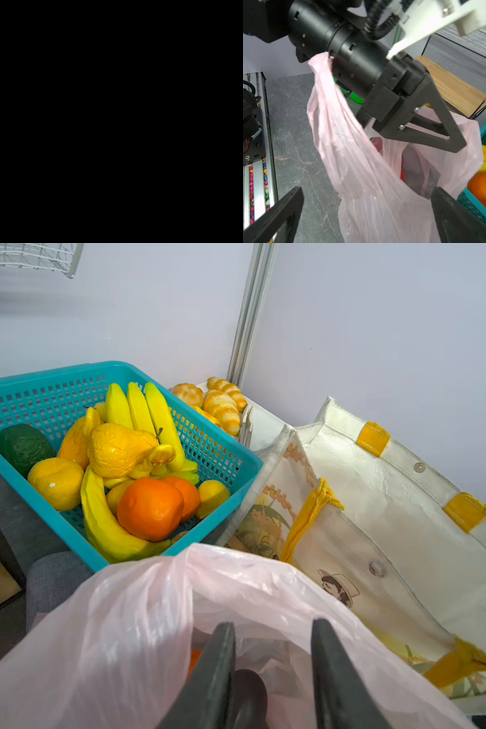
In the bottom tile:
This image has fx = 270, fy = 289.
Query: The cream tote near column 399, row 503 — depth?
a: 39.1 centimeters
b: 21.0 centimeters
c: 11.2 centimeters
Result: a
Query: Am I to the right of the cream tote near column 399, row 503, meaning I should slide left?
a: No
b: Yes
Result: a
